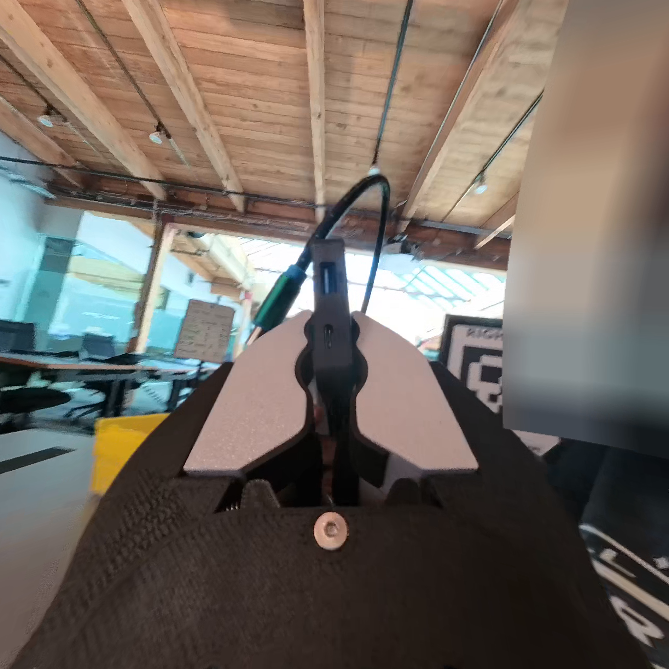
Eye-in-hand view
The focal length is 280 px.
Prompt: Is it the spot at pixel x=22, y=24 or the dark grey switch at pixel x=330, y=289 that's farther from the camera?
1) the spot at pixel x=22, y=24 2) the dark grey switch at pixel x=330, y=289
Response: 1) the spot at pixel x=22, y=24

Prompt: Which has the larger distance to the camera, the yellow bin at pixel x=119, y=447 or the black-and-white marker board at pixel x=472, y=362?
1) the yellow bin 2) the black-and-white marker board
Response: 2) the black-and-white marker board

Prompt: Calculate the distance from the black-and-white marker board at pixel x=472, y=362 to the dark grey switch at pixel x=330, y=289. No need to be exact.
Response: 2 feet

Prompt: Let me know the depth of the spot at pixel x=172, y=219.
1) 10 feet 2) 15 feet
Response: 2) 15 feet

Prompt: Tell me if the spot at pixel x=139, y=201 is farther away than the spot at pixel x=646, y=594.
1) No 2) Yes
Response: 2) Yes

Prompt: For the spot at pixel x=475, y=189 and the spot at pixel x=244, y=20, which is farther from the camera?
1) the spot at pixel x=244, y=20 2) the spot at pixel x=475, y=189
Response: 2) the spot at pixel x=475, y=189

Prompt: What's the 3D distance the spot at pixel x=172, y=219 to the yellow bin at pixel x=119, y=447?
1) 35 feet 2) 17 feet 3) 8 feet
Response: 2) 17 feet

Prompt: is the spot at pixel x=411, y=259 closer than 8 feet to the camera
1) No 2) Yes
Response: 1) No

